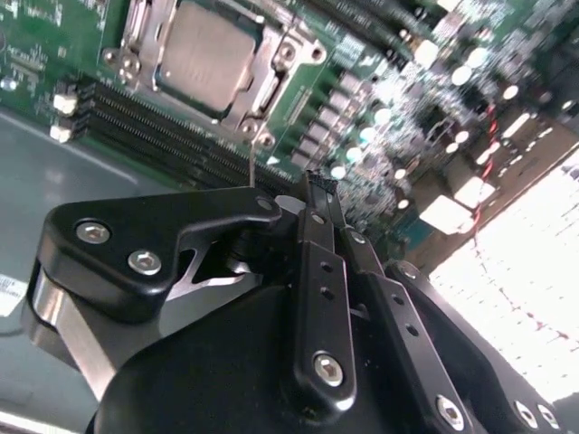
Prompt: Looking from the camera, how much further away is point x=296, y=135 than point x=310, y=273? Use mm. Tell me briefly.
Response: Relative to the camera, point x=296, y=135 is deeper than point x=310, y=273 by 119 millimeters.

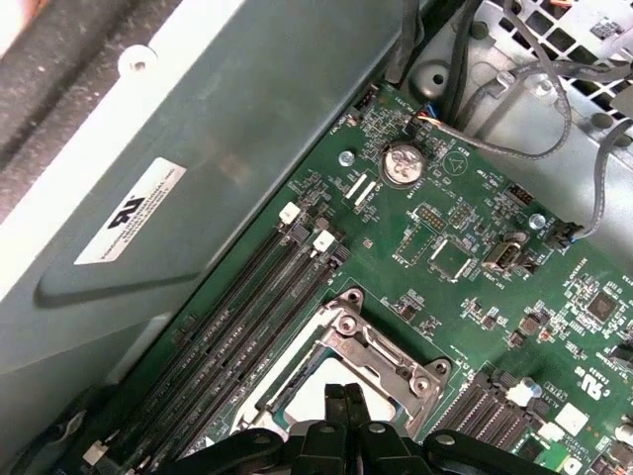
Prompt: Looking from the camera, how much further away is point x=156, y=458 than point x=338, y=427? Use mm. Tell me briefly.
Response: Relative to the camera, point x=156, y=458 is deeper than point x=338, y=427 by 87 millimeters.

